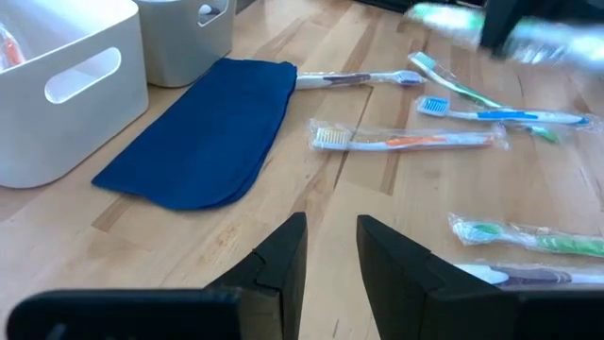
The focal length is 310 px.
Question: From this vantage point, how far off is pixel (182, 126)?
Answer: ~254 millimeters.

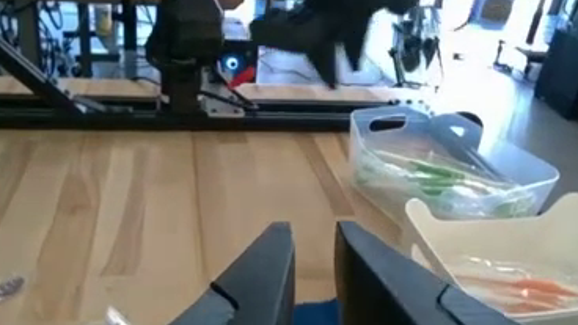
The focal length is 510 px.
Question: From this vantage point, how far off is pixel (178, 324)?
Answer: ~64 millimeters.

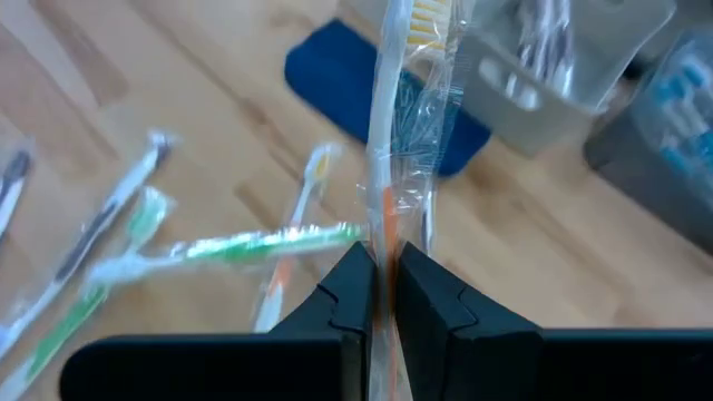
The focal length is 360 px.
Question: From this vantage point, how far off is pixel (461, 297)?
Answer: ~70 millimeters.

